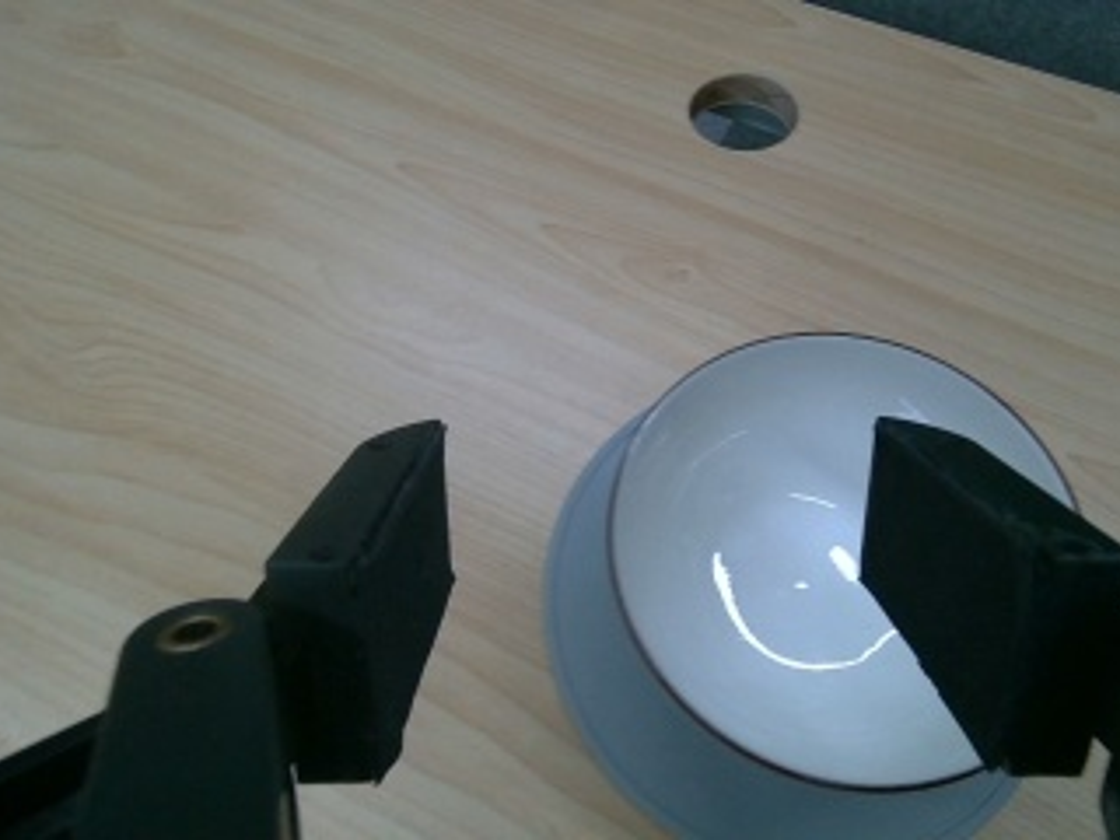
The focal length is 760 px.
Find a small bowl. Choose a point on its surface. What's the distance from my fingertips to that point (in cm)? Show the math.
Where the fingertips would meet: at (654, 463), depth ≈ 11.2 cm
Small bowl: at (771, 645), depth ≈ 17.9 cm
Ahead = object depth - fingertip depth = 17.9 - 11.2 = 6.7 cm
Right of the fingertips ≈ 3.3 cm
Down from the fingertips ≈ 4.7 cm
Distance = sqrt(ahead^2 + right^2 + down^2) = sqrt(6.7^2 + 3.3^2 + 4.7^2) = 8.8 cm
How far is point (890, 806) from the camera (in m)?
0.216
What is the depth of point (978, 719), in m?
0.078
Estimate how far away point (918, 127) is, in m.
0.335
